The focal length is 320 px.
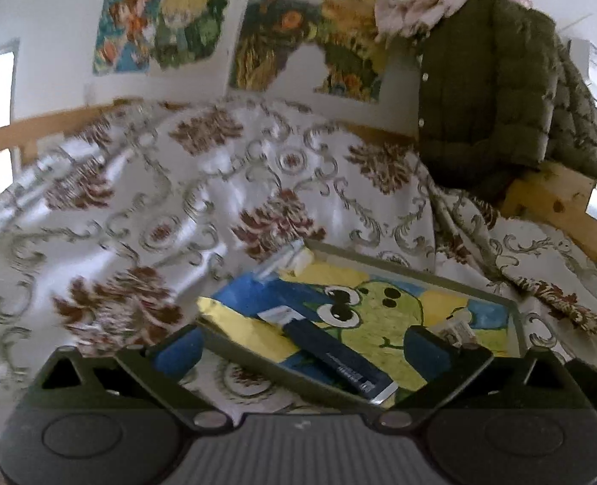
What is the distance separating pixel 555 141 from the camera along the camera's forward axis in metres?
0.552

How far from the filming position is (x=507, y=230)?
0.501 meters

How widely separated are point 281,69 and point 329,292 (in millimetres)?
861

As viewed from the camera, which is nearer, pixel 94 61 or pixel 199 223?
pixel 199 223

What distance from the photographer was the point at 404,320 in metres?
0.382

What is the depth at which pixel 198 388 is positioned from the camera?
9.98 inches

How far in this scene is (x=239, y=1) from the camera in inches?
33.18

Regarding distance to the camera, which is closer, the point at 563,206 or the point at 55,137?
the point at 563,206

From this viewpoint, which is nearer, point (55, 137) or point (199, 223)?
point (199, 223)

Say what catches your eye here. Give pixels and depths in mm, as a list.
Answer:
- dark blue snack packet (338, 360): 300 mm

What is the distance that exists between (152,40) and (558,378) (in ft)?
4.121

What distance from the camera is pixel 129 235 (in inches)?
17.31

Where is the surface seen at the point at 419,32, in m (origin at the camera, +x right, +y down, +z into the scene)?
(0.358, -0.632, 0.743)

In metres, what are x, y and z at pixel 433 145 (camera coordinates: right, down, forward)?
(0.374, -0.273, 0.792)

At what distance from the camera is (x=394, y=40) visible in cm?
90.4

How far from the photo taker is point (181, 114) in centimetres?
67.9

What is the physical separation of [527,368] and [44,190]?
58.3 cm

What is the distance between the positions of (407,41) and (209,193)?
0.872 m
